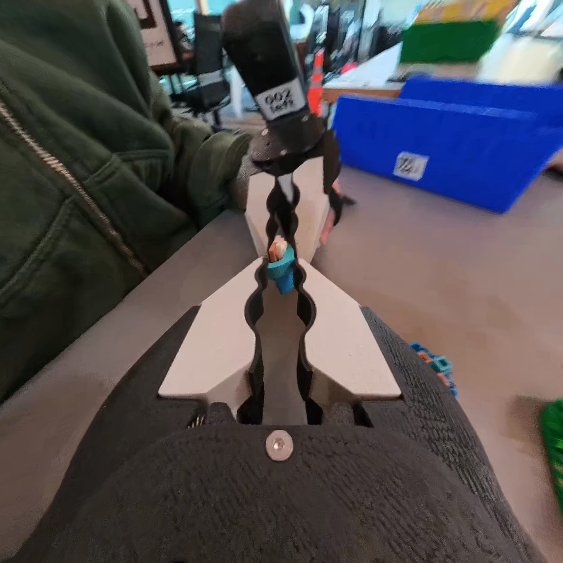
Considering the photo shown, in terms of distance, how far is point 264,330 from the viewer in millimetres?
200

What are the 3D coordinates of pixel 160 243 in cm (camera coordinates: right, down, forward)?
(-14.2, -4.5, 27.8)

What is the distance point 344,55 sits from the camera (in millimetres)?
4551

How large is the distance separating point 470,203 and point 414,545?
0.39 m

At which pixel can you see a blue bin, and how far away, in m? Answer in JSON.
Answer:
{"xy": [451, 152], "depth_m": 0.301}

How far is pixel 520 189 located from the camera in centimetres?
27.3

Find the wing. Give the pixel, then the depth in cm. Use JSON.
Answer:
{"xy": [280, 272], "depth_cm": 14.9}

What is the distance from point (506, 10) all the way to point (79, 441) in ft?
4.26

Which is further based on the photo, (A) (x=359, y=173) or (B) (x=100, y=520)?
(A) (x=359, y=173)

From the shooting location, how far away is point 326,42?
13.416 feet

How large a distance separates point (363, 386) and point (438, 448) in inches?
0.78

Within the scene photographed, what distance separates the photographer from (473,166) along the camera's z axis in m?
0.29

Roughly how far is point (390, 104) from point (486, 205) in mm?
184

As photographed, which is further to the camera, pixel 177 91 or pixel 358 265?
pixel 177 91

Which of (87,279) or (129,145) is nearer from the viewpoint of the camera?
(87,279)

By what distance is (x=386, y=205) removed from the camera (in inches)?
12.98

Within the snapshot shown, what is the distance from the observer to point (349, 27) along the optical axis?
4.18 metres

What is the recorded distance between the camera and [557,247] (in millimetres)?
254

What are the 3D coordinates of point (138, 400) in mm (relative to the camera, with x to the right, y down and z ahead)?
(-38, 32, 63)
